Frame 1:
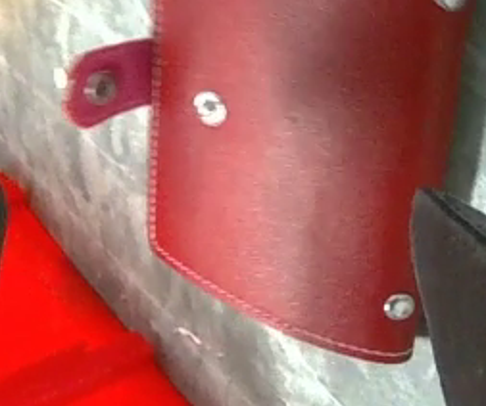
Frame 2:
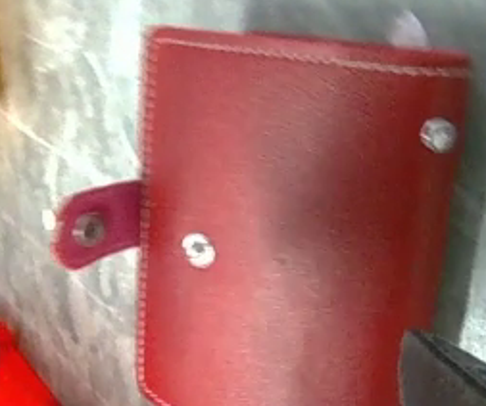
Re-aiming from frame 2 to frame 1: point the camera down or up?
down
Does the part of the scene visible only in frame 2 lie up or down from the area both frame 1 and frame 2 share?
up
